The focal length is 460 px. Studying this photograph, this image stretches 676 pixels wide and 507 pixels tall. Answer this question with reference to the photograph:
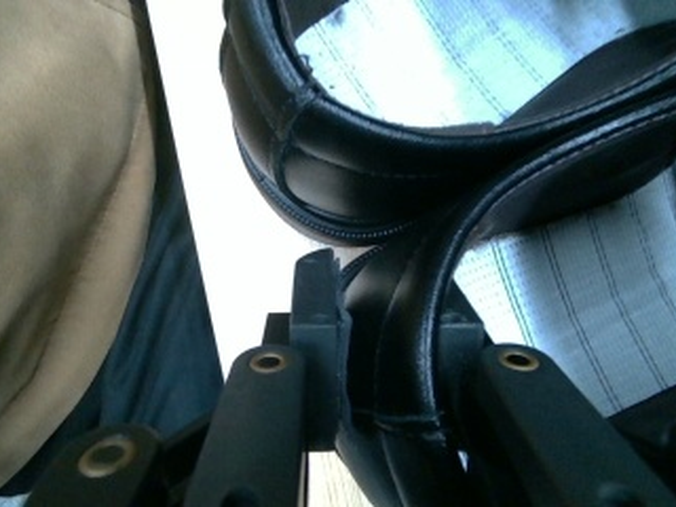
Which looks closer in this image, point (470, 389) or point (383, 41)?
point (470, 389)

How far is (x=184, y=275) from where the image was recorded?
0.762 feet

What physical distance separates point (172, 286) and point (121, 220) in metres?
0.041

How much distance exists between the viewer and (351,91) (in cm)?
17.3

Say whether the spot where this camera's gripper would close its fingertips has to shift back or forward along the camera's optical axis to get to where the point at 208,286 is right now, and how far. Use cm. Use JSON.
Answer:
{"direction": "forward", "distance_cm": 6.4}

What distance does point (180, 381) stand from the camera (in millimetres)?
226

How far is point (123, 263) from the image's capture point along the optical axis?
228mm

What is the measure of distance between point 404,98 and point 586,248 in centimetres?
8.9

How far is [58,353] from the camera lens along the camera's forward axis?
21.3 cm

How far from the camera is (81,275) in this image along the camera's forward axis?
0.712 ft

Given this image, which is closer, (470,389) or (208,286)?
(470,389)

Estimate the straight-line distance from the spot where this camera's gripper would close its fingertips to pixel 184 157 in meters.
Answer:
0.101

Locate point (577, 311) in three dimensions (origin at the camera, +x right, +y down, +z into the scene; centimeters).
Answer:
(9.1, 2.2, 17.6)

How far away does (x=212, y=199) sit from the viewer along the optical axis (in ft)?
0.578

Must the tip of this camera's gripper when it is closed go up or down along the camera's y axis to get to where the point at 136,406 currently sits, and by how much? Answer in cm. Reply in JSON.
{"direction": "down", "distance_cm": 6.9}

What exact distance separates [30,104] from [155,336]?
11.7 centimetres

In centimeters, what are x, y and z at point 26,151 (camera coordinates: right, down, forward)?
(-12.3, -4.1, 17.7)

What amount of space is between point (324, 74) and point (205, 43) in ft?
0.156

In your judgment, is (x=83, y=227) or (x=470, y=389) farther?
(x=83, y=227)

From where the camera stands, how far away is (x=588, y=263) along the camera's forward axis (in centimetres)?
17.5

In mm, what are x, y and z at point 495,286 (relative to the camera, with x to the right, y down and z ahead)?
(59, 12, 175)

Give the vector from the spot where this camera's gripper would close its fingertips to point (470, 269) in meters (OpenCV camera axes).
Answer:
(0.043, 0.000, 0.061)

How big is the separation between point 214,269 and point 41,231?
7.8 centimetres

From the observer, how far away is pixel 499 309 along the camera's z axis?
0.574ft

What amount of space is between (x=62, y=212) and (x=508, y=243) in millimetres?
184
